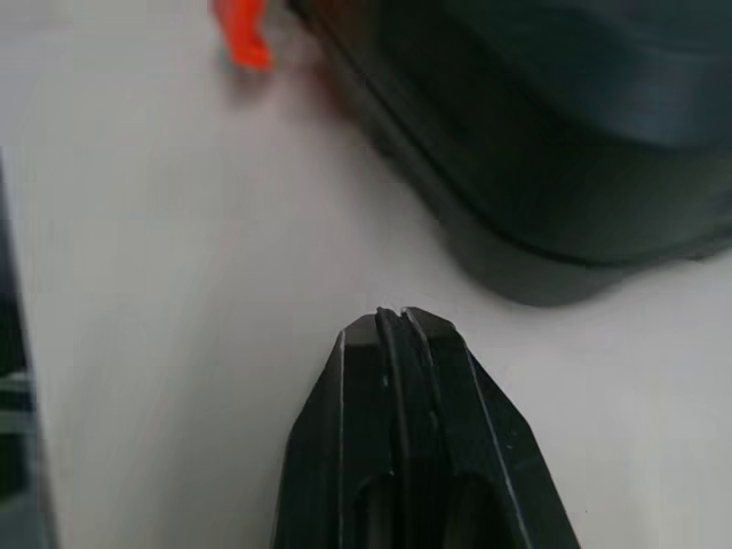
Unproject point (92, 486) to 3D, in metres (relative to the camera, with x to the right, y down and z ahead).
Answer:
(-0.054, 0.042, 0.087)

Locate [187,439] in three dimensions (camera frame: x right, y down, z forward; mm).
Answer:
(-37, 34, 91)

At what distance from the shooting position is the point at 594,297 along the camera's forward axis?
0.10 m

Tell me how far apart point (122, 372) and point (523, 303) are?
0.09 m

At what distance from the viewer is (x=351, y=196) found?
0.12 metres

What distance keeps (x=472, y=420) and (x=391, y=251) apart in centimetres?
5.8

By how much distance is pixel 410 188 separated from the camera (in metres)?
0.12

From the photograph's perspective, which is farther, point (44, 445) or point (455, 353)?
point (44, 445)

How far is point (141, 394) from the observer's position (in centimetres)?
9.6

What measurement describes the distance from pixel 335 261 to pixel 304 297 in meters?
0.01

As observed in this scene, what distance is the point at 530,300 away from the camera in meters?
0.10

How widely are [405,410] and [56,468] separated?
0.08 metres

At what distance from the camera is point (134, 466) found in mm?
89

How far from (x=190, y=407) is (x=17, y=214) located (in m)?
0.08

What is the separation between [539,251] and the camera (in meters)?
0.09

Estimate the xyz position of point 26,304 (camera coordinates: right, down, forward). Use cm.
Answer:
(-8.2, 0.7, 10.7)

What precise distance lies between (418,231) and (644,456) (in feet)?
0.22

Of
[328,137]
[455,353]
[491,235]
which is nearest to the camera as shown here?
[455,353]

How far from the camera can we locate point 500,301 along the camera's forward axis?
0.340ft

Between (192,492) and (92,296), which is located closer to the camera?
(192,492)

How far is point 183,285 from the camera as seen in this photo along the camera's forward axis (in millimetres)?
110

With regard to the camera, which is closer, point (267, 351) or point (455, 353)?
point (455, 353)

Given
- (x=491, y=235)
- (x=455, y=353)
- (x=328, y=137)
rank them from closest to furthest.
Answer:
1. (x=455, y=353)
2. (x=491, y=235)
3. (x=328, y=137)
